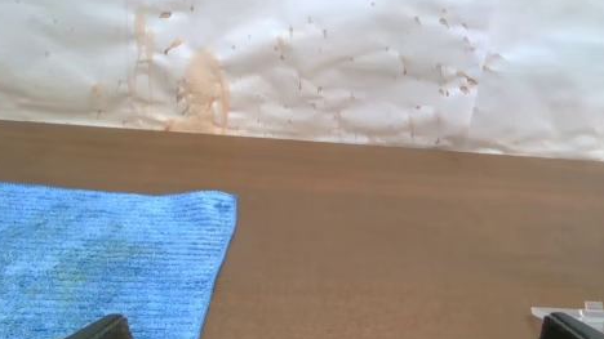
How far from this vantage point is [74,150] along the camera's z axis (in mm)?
545

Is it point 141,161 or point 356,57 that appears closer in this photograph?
point 141,161

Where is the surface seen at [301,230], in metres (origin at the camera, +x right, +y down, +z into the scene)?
(0.000, 0.062, 0.427)

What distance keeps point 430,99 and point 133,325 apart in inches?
19.12

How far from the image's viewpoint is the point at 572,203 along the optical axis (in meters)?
0.52

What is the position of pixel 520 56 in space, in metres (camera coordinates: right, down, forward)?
(0.314, -0.162, 0.586)

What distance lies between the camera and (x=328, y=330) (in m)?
0.31

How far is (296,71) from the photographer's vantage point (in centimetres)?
59.3

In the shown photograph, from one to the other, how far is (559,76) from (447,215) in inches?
12.35

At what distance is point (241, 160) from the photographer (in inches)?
21.87

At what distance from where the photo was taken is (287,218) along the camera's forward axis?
0.44 metres

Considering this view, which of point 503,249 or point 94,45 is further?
point 94,45

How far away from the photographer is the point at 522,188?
0.54 meters

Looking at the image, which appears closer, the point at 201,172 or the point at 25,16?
the point at 201,172

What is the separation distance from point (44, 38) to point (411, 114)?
0.51 meters

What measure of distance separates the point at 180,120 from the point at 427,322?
1.477 feet

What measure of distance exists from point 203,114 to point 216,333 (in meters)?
0.38

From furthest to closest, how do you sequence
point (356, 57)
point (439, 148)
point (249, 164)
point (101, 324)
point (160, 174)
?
point (439, 148) → point (356, 57) → point (249, 164) → point (160, 174) → point (101, 324)

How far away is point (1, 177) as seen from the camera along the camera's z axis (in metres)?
0.47

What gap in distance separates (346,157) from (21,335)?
1.356 feet

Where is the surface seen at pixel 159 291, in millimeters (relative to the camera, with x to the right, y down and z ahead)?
(-112, 97, 333)

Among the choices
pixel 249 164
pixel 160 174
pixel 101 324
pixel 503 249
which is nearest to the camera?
pixel 101 324

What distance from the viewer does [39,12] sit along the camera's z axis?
56.2cm
